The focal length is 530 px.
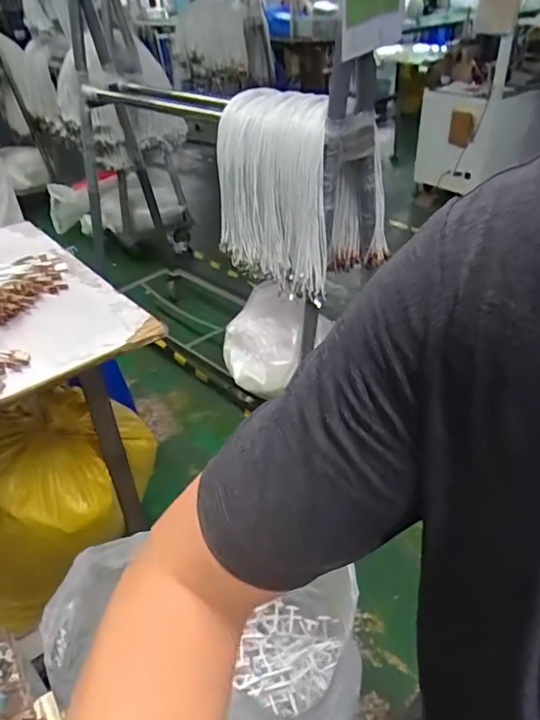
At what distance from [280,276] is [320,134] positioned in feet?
1.216

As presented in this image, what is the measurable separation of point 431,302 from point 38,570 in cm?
103.8

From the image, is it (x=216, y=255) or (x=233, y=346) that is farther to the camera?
(x=216, y=255)

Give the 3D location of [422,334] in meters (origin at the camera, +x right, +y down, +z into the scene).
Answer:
(0.066, -0.011, 0.230)

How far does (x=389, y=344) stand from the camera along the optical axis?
242 millimetres

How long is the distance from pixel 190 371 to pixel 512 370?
1969mm

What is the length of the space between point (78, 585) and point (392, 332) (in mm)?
628

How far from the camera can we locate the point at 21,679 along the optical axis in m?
0.375

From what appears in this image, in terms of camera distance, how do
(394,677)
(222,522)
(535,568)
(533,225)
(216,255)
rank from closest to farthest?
(533,225)
(535,568)
(222,522)
(394,677)
(216,255)

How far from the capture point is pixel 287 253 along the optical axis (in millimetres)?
1401

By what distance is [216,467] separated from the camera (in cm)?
31.8

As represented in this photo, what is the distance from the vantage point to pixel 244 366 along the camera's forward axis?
159.1 centimetres

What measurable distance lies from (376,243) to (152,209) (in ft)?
4.687

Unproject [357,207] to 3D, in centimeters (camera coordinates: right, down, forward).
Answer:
(22.8, -40.0, 139.2)

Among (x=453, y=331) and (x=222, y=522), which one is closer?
(x=453, y=331)

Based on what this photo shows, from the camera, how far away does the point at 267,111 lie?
4.454ft

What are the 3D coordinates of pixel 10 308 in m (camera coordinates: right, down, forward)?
(-0.408, -0.081, 0.835)

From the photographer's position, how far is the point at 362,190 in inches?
54.23

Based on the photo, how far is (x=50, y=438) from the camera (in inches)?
36.69

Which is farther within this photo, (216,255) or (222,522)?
(216,255)

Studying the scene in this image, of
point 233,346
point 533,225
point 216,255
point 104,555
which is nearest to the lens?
point 533,225

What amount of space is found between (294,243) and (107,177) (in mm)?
1656

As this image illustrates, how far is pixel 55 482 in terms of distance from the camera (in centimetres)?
91.0
